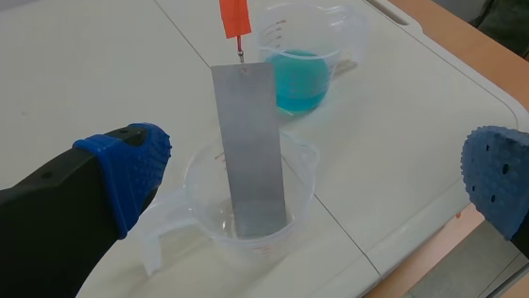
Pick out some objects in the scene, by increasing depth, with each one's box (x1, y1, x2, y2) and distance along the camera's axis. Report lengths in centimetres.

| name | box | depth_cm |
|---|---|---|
| gray metal plate | [211, 62, 287, 237] | 23.7 |
| clear plastic measuring cup | [254, 3, 368, 112] | 43.5 |

